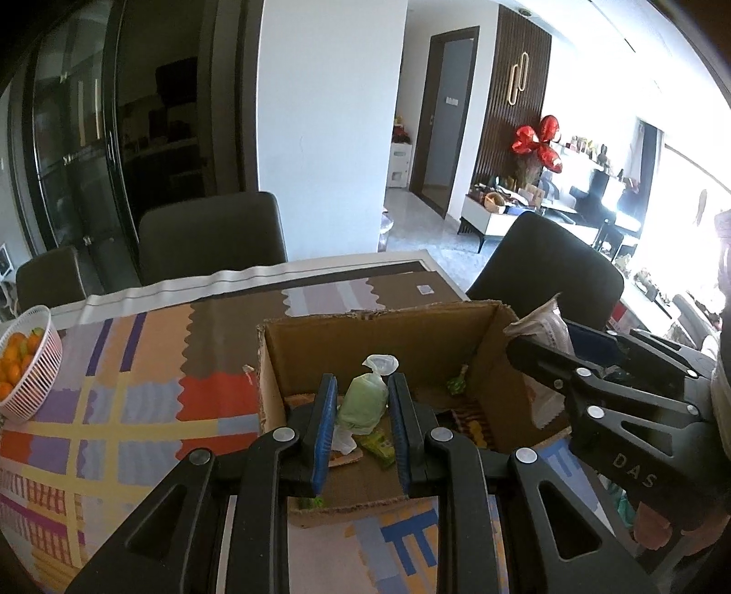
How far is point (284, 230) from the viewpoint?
4.080ft

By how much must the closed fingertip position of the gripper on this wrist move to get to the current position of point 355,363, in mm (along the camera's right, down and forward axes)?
(-6, 15, 130)

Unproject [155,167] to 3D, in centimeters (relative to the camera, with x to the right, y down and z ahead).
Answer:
(-223.7, -154.2, 212.4)

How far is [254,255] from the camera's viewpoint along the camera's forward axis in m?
0.595

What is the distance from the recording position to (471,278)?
6.195ft

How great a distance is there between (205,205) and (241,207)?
8.9 centimetres

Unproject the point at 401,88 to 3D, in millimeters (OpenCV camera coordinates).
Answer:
(518, -2902, 2798)

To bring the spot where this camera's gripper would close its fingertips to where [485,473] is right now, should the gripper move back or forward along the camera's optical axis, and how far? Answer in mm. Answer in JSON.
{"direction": "back", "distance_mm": 66}

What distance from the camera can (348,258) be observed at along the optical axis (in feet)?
1.865

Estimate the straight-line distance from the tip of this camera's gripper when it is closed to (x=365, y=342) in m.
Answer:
0.113

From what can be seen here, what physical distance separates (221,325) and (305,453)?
0.383 metres

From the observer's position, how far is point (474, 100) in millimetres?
1750

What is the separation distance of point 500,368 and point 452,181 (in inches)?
101.49

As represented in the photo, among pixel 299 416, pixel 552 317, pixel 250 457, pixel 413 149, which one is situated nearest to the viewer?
pixel 250 457

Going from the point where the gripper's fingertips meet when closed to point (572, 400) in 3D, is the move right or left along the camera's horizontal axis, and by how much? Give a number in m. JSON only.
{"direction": "right", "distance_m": 0.082}

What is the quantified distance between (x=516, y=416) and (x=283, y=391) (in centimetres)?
23.7

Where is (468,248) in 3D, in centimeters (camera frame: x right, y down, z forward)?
(90.5, -52.8, 224.2)

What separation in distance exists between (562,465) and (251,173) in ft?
4.292

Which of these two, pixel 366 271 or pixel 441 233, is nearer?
pixel 366 271

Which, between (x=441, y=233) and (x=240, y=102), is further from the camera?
(x=441, y=233)

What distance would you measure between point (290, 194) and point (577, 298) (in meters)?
1.140

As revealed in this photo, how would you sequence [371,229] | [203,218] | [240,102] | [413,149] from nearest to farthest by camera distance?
[203,218] < [240,102] < [371,229] < [413,149]

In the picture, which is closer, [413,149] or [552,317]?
[552,317]

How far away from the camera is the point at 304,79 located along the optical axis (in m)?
0.805

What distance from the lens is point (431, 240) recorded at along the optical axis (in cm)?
227.6

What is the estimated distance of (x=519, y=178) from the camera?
2.070 metres

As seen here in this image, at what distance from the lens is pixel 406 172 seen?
124.88 inches
